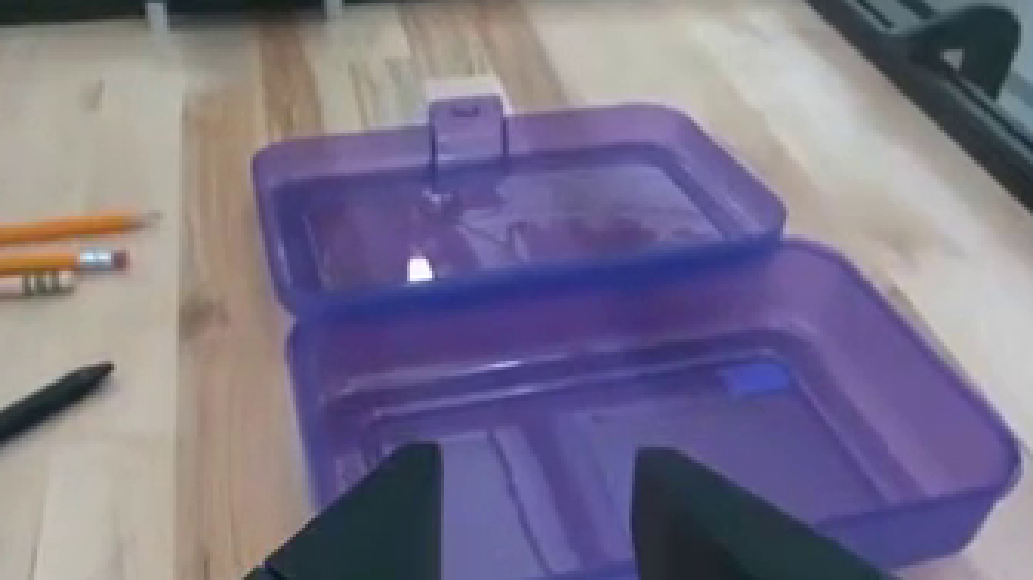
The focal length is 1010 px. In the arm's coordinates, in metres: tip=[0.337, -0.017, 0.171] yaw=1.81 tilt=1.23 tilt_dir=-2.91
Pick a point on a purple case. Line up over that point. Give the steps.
Purple case: pixel (550, 288)
Going straight down, the gripper lands: below the picture
Gap right in the picture ≈ 0.034 m
Gap up in the picture ≈ 0.231 m
Picture right, in the arm's axes = (cos(yaw), sin(yaw)) = (cos(1.81), sin(1.81)) = (-0.237, 0.972)
Picture up, in the arm's axes = (-sin(yaw), cos(yaw)) = (-0.972, -0.237)
Move = gap right * picture right + gap up * picture up = 0.034 * (-0.237, 0.972) + 0.231 * (-0.972, -0.237) = (-0.233, -0.022) m
Target = tip + move = (0.337, -0.017) + (-0.233, -0.022) = (0.104, -0.039) m
Length of the move = sqrt((-0.233)^2 + (-0.022)^2) = 0.234 m
Lined up before the move (within 0.02 m)? 0.234 >= 0.02, so no
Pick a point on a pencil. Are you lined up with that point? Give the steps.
Pencil: pixel (44, 285)
Going straight down, the gripper lands: below the picture
Gap right in the picture ≈ -0.174 m
Gap up in the picture ≈ 0.256 m
Picture right, in the arm's axes = (cos(yaw), sin(yaw)) = (cos(1.81), sin(1.81)) = (-0.237, 0.972)
Picture up, in the arm's axes = (-sin(yaw), cos(yaw)) = (-0.972, -0.237)
Move = gap right * picture right + gap up * picture up = -0.174 * (-0.237, 0.972) + 0.256 * (-0.972, -0.237) = (-0.208, -0.230) m
Target = tip + move = (0.337, -0.017) + (-0.208, -0.230) = (0.129, -0.247) m
Length of the move = sqrt((-0.208)^2 + (-0.230)^2) = 0.310 m
Lined up (within 0.02 m)? 0.310 >= 0.02, so no
